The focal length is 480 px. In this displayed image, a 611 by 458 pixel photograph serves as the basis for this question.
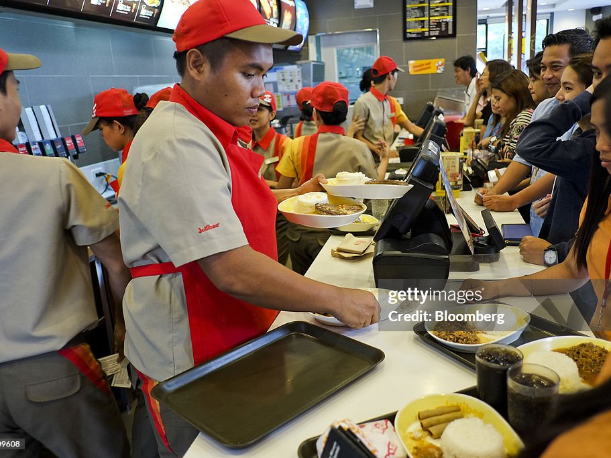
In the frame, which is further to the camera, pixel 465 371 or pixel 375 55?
pixel 375 55

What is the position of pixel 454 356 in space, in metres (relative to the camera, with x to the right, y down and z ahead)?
(0.38, 0.32, 1.20)

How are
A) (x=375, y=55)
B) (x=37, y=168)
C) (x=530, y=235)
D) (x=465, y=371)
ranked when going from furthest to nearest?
(x=375, y=55)
(x=530, y=235)
(x=37, y=168)
(x=465, y=371)

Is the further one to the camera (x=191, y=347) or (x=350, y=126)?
(x=350, y=126)

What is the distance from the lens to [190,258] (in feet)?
3.70

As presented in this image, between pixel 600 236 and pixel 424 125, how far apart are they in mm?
4183

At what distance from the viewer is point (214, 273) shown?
3.86ft

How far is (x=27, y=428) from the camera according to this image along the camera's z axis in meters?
1.56

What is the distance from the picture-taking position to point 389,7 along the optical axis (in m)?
8.01

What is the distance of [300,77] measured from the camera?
7.15 m

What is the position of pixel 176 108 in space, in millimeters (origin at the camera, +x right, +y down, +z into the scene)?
(-336, -313, 1241)

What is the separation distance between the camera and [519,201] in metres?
2.72

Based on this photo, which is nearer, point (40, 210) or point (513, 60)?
point (40, 210)

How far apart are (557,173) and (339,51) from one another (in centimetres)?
711

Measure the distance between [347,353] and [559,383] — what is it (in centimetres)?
58

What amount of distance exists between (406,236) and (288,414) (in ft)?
2.90

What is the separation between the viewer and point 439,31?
25.9 feet

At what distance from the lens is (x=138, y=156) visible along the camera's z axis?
1.16 meters

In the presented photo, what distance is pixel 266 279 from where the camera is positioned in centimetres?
120

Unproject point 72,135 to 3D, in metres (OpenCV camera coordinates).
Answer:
(-1.76, -0.70, 3.63)

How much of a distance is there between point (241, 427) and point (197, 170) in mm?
579

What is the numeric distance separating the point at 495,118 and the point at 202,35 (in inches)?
174

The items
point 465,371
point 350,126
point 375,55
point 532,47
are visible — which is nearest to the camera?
point 465,371
